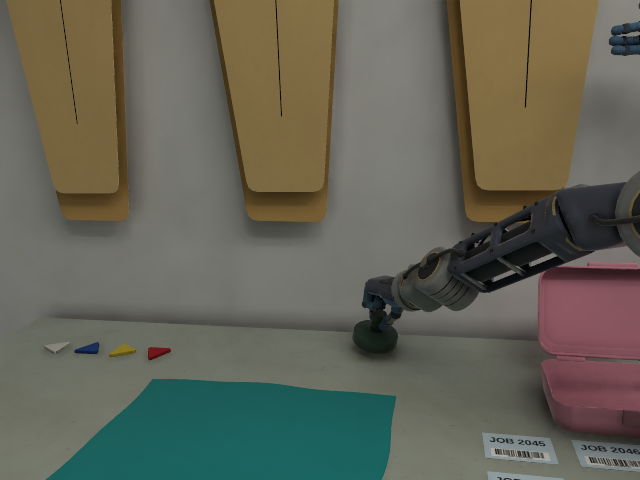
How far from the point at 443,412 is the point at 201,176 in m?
0.629

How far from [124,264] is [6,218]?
290 mm

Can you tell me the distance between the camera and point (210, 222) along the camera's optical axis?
43.19 inches

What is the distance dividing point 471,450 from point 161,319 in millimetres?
727

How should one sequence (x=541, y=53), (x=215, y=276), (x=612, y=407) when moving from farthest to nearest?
(x=215, y=276), (x=541, y=53), (x=612, y=407)

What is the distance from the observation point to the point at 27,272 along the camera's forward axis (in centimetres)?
121.8

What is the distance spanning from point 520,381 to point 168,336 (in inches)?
25.77

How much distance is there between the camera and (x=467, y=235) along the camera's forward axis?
99.8 cm

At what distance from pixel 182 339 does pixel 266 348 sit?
0.178 meters

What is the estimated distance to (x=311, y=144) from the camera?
3.106 feet

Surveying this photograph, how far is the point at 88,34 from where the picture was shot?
982 mm

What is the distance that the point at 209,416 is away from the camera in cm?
79.0

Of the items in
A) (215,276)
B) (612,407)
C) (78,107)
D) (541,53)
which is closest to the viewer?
(612,407)

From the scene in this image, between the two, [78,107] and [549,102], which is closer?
[549,102]

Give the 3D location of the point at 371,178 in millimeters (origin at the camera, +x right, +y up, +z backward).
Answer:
(95, 114, -1009)

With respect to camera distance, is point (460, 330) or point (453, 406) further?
point (460, 330)

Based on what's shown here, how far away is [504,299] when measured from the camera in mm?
1012

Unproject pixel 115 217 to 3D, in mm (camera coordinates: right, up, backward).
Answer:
(-410, 45, -1093)

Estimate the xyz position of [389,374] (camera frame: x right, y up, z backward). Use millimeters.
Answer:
(114, -220, -893)

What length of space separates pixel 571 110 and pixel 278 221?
0.546 m

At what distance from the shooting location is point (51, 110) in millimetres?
1034

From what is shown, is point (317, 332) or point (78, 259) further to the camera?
point (78, 259)

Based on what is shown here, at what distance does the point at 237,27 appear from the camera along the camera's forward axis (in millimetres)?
924
